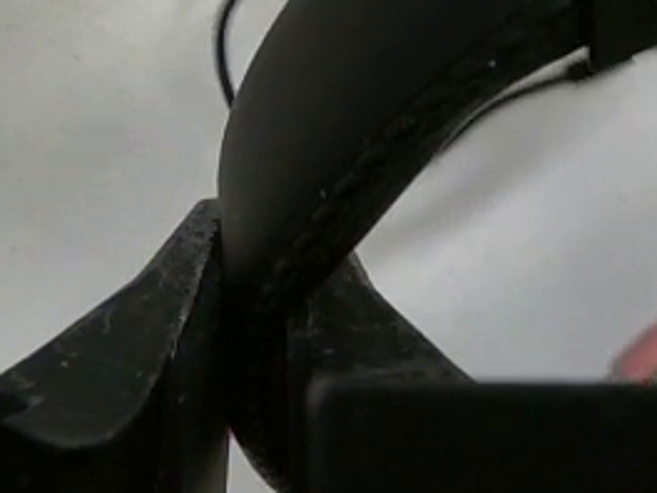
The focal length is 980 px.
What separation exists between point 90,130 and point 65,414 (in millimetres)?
224

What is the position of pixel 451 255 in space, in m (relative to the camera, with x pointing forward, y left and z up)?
(0.323, -0.040, -0.002)

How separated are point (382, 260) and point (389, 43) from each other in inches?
8.88

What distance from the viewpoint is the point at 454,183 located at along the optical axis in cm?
31.8

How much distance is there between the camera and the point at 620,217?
334 millimetres

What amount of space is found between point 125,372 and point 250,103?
3.8cm

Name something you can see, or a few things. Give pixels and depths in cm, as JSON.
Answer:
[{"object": "headphones", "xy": [399, 11], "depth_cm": 9.4}]

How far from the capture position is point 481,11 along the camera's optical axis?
0.287 feet

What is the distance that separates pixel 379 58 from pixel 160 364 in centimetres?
3.6

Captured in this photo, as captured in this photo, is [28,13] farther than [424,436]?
Yes

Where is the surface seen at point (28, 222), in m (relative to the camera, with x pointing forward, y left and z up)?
(0.292, 0.090, 0.007)

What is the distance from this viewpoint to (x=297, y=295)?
11.0 cm

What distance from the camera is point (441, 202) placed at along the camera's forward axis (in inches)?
12.54

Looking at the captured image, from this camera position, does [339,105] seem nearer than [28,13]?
Yes

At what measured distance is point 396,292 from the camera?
0.322 meters

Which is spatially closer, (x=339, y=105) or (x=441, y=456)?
(x=441, y=456)

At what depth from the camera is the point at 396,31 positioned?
0.094m

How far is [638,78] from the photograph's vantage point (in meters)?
0.325
